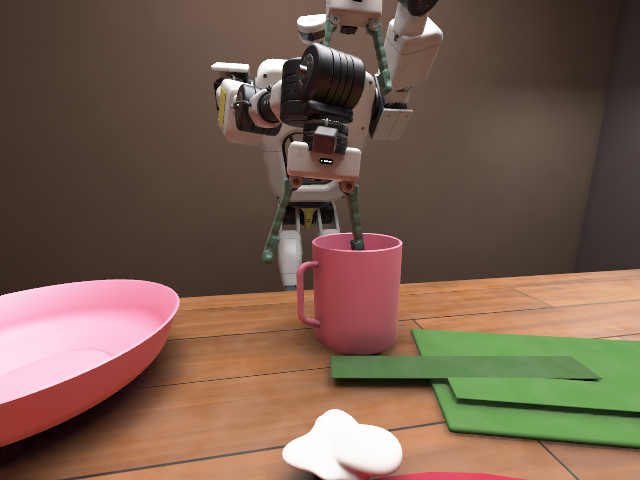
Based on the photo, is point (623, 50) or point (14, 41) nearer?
point (14, 41)

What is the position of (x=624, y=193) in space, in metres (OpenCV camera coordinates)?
(2.169, -0.331, 2.067)

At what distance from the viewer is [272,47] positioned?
5.613 feet

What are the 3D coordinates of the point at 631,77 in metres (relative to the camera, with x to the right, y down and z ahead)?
(2.152, -1.123, 2.006)

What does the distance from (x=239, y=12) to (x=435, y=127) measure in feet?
4.559

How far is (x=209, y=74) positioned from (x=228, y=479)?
1.924 m

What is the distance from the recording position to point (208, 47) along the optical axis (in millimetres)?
1655

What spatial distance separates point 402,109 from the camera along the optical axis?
3.353 ft

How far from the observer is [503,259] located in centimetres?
228.6

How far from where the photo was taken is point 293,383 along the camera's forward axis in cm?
39.8

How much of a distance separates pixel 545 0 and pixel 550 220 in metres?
1.517

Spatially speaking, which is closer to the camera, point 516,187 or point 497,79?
point 497,79

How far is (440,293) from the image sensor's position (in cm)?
71.4

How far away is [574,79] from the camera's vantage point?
2082 millimetres

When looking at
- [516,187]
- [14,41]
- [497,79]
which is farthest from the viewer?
[516,187]

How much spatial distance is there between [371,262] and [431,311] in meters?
0.278

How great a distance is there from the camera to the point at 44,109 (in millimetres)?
1582

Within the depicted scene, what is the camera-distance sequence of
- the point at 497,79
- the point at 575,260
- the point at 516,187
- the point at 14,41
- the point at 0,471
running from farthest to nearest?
the point at 575,260, the point at 516,187, the point at 497,79, the point at 14,41, the point at 0,471

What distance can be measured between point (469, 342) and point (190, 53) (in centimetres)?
195.6

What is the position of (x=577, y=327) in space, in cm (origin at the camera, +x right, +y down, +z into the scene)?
(48.8, 16.6, 55.0)

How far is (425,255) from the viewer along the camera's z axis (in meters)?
2.161

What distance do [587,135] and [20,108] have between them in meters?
3.688
